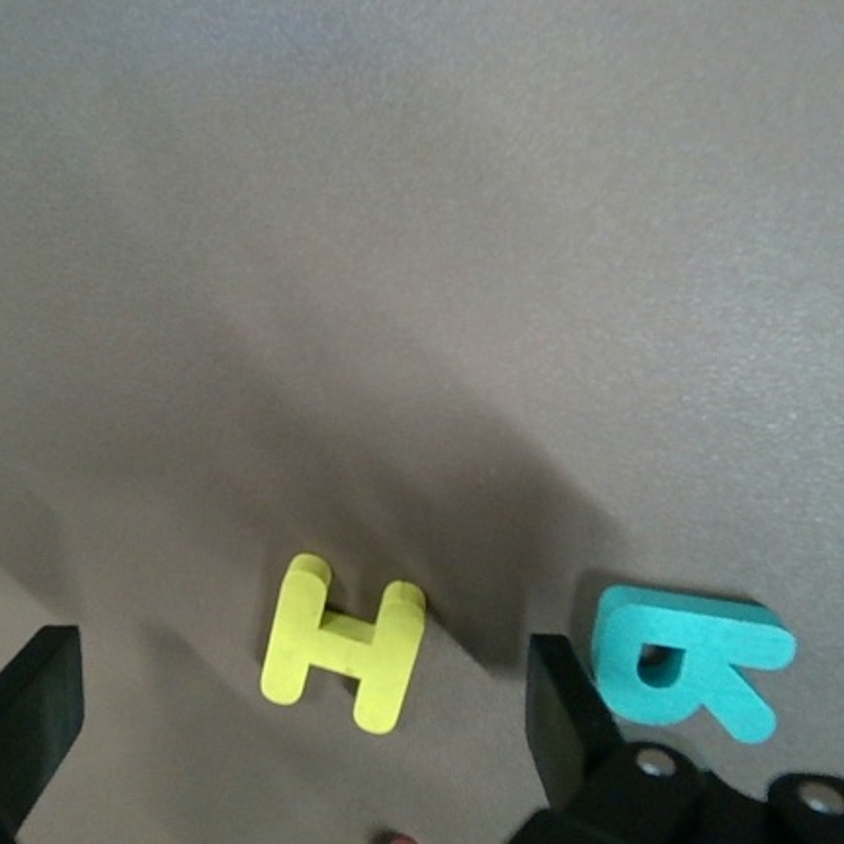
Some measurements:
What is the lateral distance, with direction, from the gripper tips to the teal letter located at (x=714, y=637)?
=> Right 78mm
